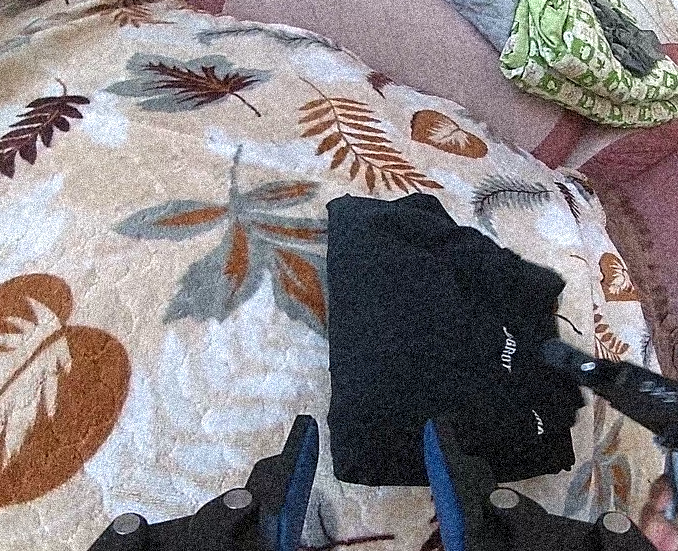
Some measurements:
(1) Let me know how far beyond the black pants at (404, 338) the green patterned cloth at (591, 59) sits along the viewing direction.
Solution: 24.9 centimeters
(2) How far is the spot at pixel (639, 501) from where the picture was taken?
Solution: 25.4 centimeters
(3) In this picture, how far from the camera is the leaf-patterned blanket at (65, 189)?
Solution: 19.4 centimeters
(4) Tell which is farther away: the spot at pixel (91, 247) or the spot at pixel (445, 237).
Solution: the spot at pixel (445, 237)
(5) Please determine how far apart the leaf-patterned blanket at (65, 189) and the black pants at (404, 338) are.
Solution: 22.6 centimeters
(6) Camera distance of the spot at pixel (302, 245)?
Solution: 25.8 centimeters
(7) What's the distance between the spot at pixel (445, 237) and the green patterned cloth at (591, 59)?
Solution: 48.7 centimeters
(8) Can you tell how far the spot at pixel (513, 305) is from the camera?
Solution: 22.3 centimeters
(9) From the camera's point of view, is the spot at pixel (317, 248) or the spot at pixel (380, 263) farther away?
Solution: the spot at pixel (317, 248)
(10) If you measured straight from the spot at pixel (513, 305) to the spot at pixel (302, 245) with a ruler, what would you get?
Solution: 14.4 centimeters
